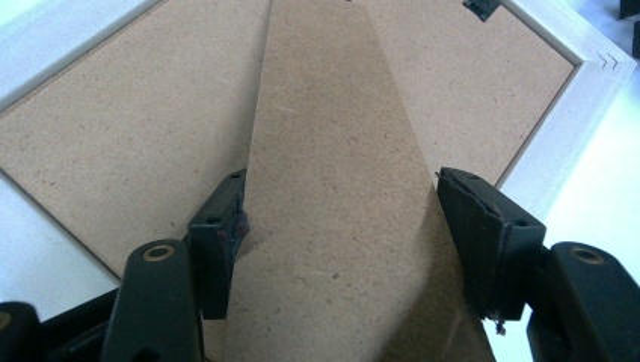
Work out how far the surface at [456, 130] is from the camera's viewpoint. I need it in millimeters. 168 mm
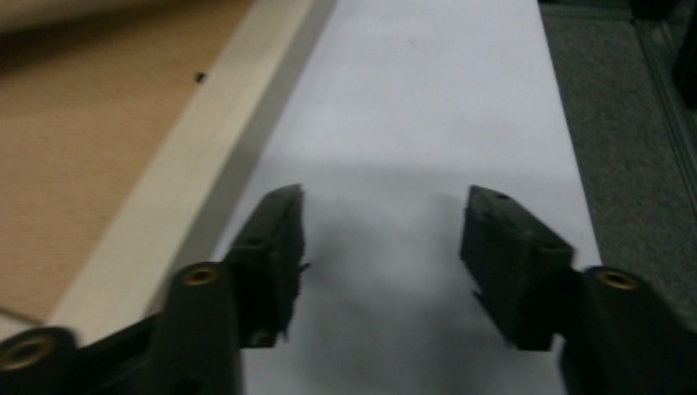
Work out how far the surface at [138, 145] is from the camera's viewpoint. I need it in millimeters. 136 mm
